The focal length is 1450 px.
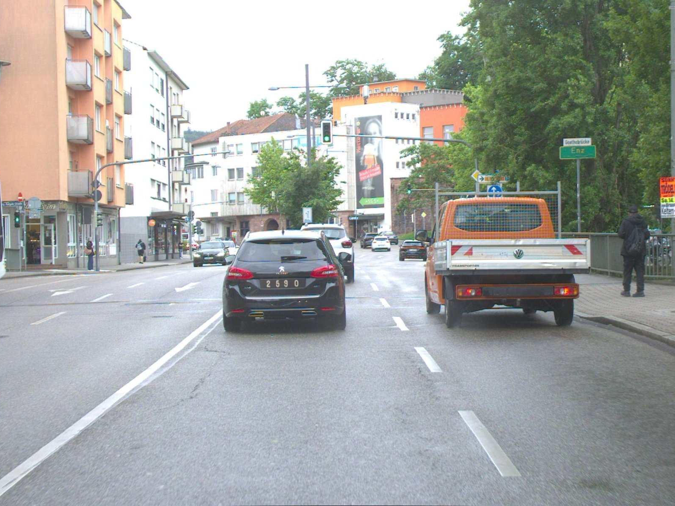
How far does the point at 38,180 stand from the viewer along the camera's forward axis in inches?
2908

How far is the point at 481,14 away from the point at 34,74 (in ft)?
80.0

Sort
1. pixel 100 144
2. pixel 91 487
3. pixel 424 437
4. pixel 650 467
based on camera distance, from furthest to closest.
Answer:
pixel 100 144
pixel 424 437
pixel 650 467
pixel 91 487

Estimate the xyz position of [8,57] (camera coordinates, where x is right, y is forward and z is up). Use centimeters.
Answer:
(-1438, 6309, 846)

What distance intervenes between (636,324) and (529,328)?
1496 mm

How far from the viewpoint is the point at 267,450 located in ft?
32.3

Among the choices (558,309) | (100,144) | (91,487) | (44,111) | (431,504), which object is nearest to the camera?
(431,504)

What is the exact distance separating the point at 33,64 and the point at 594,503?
68.8 m

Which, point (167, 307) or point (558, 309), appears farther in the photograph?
point (167, 307)

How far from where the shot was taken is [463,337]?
18.8 meters

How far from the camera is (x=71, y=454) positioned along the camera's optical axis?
9.67 metres

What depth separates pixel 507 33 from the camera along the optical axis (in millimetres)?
64067

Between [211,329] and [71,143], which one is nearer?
[211,329]

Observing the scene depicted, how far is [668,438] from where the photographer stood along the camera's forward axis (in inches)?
409

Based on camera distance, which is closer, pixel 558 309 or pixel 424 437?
pixel 424 437

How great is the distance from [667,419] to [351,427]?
2434 mm

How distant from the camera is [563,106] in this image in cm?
6176

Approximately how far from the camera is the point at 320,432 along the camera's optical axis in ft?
34.8

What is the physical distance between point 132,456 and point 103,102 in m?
71.0

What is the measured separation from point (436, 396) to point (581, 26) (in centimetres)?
4880

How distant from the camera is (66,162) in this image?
73.9 metres

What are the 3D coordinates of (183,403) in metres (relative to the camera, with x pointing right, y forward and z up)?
(-1.33, 12.49, -1.29)

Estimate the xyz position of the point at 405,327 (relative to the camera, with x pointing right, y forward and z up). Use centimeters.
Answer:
(99, 2109, -107)
